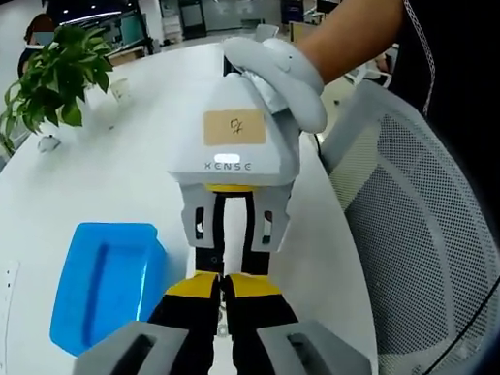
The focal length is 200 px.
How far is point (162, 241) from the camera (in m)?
0.254
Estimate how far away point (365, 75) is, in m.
1.302
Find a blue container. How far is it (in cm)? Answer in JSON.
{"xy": [112, 280], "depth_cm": 21.4}
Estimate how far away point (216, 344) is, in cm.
16.0
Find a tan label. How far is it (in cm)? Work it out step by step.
Location: (227, 127)
Edge pixels: (203, 128), (263, 126)
Size in pixels = sqrt((263 - 203)**2 + (128 - 126)**2) = 60 px
True size ~ 2.5 cm
Distance from the camera = focal length * true size / size in pixels = 200 * 2.5 / 60 = 8.3 cm
